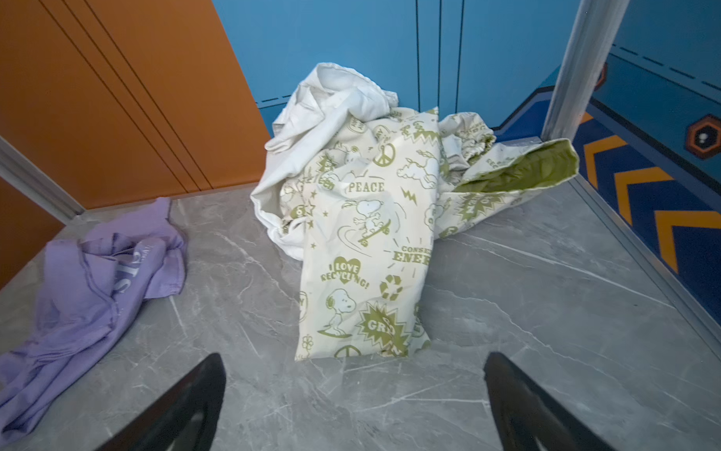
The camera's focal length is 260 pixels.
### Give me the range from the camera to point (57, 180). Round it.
0.64 meters

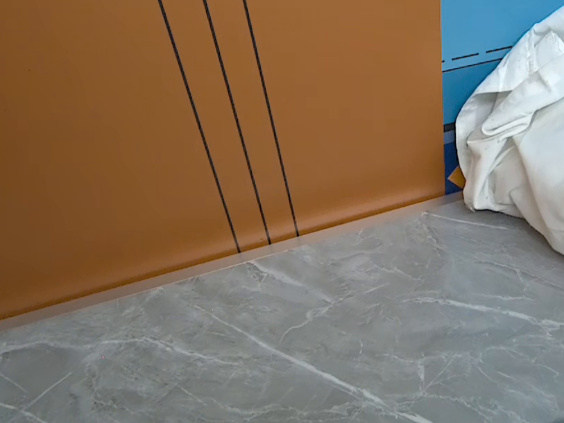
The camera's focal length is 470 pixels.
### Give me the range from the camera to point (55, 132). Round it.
0.51 meters

